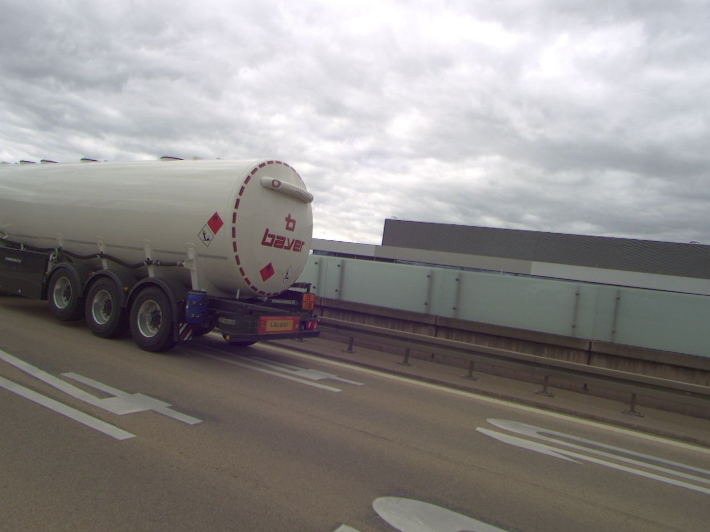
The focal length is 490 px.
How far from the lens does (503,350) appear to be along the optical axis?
886cm

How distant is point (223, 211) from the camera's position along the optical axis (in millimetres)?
7430

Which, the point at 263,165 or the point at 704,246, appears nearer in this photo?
the point at 263,165

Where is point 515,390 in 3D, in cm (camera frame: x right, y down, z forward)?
(285, 214, 883)

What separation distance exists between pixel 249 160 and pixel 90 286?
3.74 metres

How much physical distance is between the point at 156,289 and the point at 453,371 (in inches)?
235

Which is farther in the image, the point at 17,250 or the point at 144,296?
the point at 17,250

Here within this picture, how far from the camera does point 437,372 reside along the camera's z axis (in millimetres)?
9694

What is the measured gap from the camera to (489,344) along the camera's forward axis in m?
10.3

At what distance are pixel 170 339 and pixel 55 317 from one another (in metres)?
4.18

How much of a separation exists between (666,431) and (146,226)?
28.2 feet

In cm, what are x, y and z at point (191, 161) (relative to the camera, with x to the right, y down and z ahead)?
(-303, -187, 895)

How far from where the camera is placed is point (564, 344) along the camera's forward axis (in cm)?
952

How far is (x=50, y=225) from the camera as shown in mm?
9568

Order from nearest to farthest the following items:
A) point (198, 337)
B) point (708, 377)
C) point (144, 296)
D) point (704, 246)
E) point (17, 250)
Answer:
point (198, 337)
point (144, 296)
point (708, 377)
point (17, 250)
point (704, 246)

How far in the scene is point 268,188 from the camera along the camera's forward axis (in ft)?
23.6

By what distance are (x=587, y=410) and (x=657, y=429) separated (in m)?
0.97

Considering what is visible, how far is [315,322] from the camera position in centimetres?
816

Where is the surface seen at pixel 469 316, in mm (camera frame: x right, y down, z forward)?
(2441, 1051, 10573)

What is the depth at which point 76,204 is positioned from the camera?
9.15 m

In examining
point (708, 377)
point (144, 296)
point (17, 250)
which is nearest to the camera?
point (144, 296)

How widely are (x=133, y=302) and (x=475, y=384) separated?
6.17 metres

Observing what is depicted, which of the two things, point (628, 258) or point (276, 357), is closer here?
point (276, 357)
